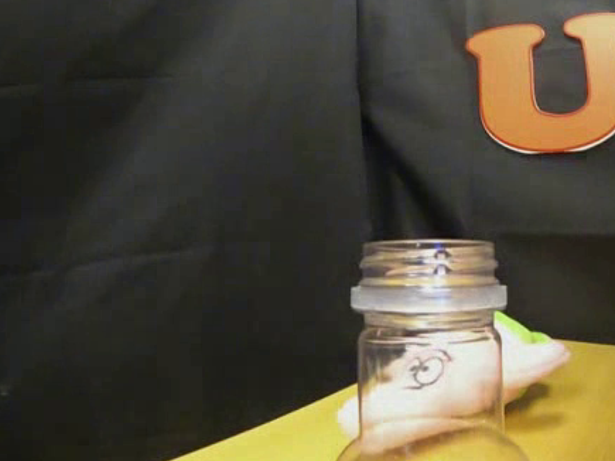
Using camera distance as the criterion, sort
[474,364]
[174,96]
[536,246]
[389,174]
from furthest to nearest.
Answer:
[389,174]
[174,96]
[536,246]
[474,364]

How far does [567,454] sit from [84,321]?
728 millimetres

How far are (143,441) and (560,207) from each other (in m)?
0.854

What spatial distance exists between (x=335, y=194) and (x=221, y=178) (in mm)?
225

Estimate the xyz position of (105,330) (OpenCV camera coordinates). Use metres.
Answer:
(-0.357, 0.174, 0.706)

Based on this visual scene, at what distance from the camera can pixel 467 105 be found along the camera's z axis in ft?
2.422

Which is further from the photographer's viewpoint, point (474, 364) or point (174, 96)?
point (174, 96)

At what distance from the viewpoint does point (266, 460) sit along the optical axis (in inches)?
14.72

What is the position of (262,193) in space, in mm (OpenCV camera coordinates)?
(-84, -77, 817)

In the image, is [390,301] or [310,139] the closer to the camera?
[390,301]

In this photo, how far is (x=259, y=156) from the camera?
81.8 centimetres

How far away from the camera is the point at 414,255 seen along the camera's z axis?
0.102m

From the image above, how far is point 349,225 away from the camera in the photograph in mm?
883

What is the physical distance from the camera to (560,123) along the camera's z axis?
1.998ft

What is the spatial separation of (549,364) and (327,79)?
0.734 meters

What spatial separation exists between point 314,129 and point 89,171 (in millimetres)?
425

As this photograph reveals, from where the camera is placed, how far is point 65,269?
68.4 cm

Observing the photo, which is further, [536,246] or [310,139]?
[310,139]

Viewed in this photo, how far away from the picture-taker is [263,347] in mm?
810

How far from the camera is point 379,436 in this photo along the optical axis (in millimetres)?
99

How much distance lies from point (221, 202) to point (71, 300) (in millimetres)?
325

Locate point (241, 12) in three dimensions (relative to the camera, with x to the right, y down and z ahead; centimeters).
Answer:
(-16.4, -48.4, 79.9)

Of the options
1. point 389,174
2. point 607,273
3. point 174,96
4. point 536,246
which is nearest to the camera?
point 607,273
